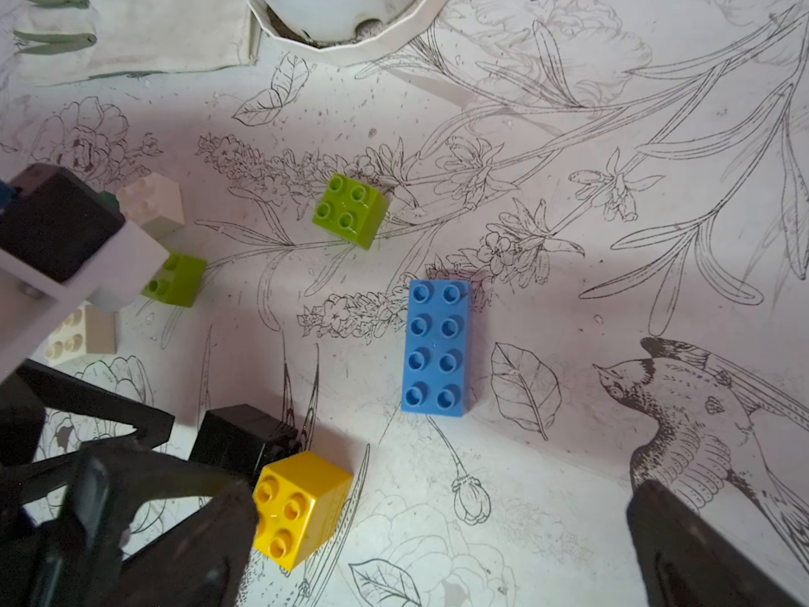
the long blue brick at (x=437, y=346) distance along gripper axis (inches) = 4
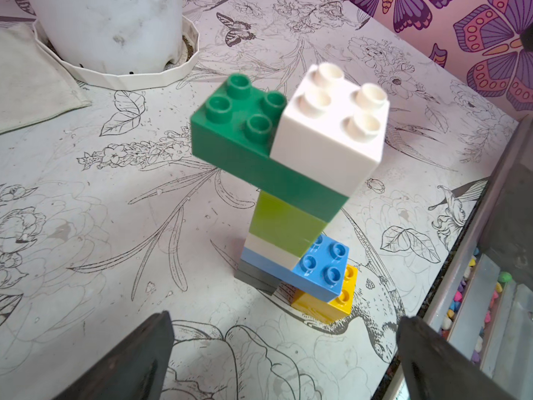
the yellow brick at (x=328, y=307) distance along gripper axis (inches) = 2
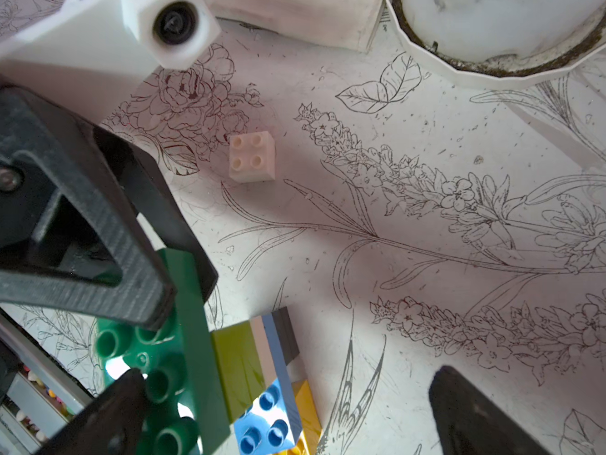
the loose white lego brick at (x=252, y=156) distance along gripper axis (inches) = 7
